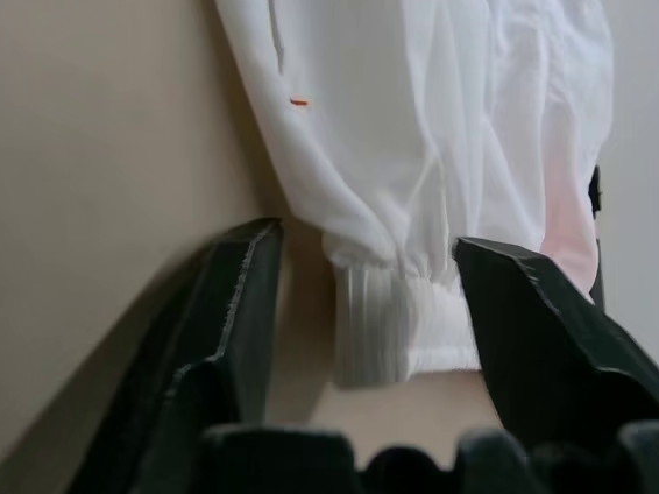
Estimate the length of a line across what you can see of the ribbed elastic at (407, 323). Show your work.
True span ~ 2.4 cm
Endpoints: (407, 276), (407, 378)
Apparent span = 378 - 276 = 102 px
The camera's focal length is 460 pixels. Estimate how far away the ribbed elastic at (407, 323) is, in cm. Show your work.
Distance = focal length * true span / apparent span = 460 * 2.4 / 102 = 10.8 cm
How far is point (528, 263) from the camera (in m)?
0.077
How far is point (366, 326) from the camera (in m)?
0.105
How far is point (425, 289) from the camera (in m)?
0.113
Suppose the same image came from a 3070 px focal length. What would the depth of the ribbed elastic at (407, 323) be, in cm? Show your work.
Distance = focal length * true span / apparent span = 3070 * 2.4 / 102 = 72.2 cm
